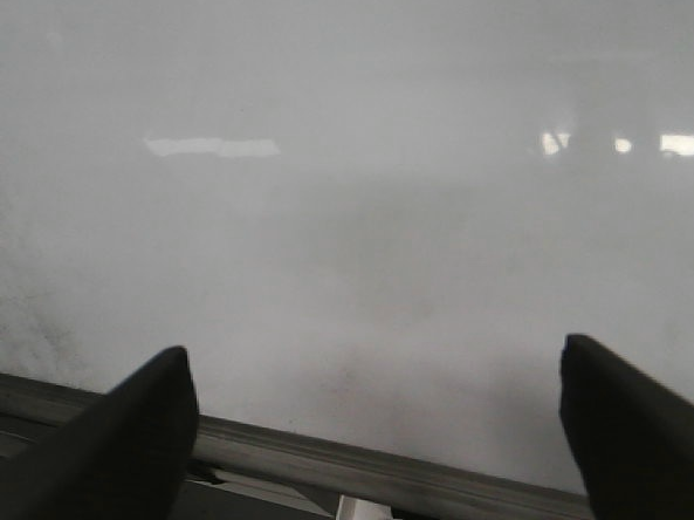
Prompt: how much do we translate the arm in the plane perpendicular to the gripper's axis to target the rail at pixel (350, 462)
[A] 11 mm left, 93 mm down
[B] 11 mm left, 93 mm up
Response: [A] 11 mm left, 93 mm down

Prompt: Estimate how much forward motion is left before the fingertips draw even with the rail at pixel (350, 462).
[A] 45 mm
[B] 26 mm
[C] 137 mm
[D] 78 mm
Response: [D] 78 mm

